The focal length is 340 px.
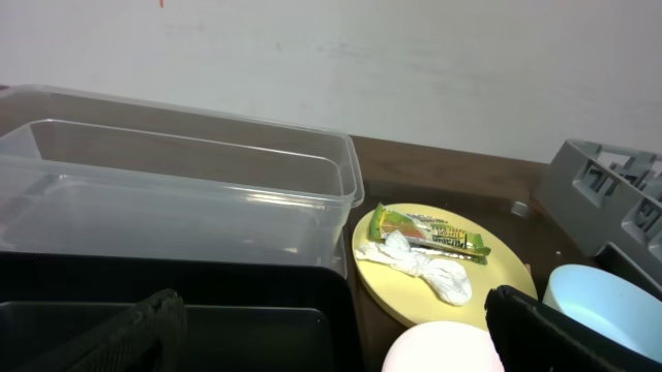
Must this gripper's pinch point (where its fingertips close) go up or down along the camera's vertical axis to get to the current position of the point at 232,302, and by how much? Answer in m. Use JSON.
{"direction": "down", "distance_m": 0.061}

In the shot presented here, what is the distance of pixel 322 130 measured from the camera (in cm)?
35.9

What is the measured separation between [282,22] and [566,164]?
1.569 ft

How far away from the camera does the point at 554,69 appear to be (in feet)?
1.916

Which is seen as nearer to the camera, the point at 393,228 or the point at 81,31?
the point at 393,228

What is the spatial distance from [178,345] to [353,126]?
1.792ft

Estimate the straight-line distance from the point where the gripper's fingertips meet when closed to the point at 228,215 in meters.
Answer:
0.189

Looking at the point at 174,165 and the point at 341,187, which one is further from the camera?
the point at 174,165

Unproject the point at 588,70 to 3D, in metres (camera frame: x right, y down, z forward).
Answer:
(0.453, -0.207, 0.591)

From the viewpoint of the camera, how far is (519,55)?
565mm

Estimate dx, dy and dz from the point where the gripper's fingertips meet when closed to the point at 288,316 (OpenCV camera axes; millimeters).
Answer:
(-36, 73, 181)

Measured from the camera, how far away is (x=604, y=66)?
59.0 cm

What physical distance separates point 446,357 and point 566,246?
296 millimetres

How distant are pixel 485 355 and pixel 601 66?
0.604 meters

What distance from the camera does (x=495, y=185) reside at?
0.555m

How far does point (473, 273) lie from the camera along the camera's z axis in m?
0.356

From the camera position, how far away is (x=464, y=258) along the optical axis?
0.371 metres

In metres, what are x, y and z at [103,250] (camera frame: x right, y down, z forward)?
(-0.197, 0.055, 0.286)

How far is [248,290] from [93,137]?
0.820 feet

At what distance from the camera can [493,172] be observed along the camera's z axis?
23.55 inches

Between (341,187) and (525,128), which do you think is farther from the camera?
(525,128)

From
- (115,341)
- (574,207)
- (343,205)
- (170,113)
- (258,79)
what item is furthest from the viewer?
(258,79)

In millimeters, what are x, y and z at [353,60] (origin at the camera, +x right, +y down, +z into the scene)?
(33, -208, 549)

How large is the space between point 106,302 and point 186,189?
112mm

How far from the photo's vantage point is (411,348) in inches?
9.01

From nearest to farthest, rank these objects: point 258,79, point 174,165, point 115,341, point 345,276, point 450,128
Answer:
point 115,341 → point 345,276 → point 174,165 → point 258,79 → point 450,128

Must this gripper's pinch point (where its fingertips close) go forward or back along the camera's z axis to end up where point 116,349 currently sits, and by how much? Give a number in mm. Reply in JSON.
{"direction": "back", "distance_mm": 28}
